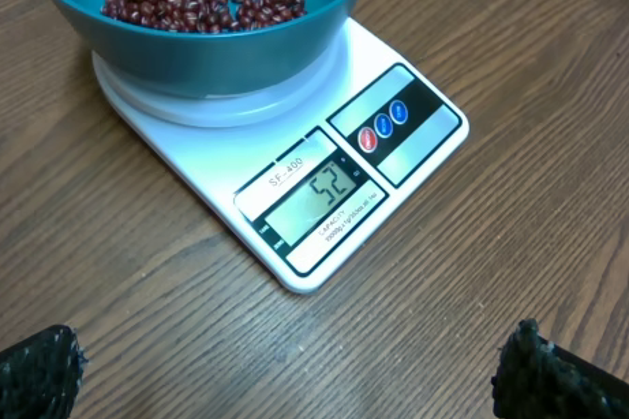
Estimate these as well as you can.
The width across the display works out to 2.1 centimeters.
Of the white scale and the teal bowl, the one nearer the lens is the teal bowl.
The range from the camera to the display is 23.5 centimeters.
